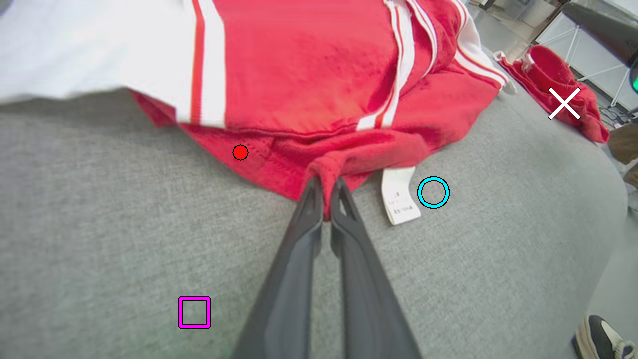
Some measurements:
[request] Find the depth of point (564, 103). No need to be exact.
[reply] 13 in, roughly.
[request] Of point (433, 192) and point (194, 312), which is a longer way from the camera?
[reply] My answer is point (433, 192).
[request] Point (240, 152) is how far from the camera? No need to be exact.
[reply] Somewhere near 4 in.
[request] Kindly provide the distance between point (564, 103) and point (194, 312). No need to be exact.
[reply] Just about 19 in.
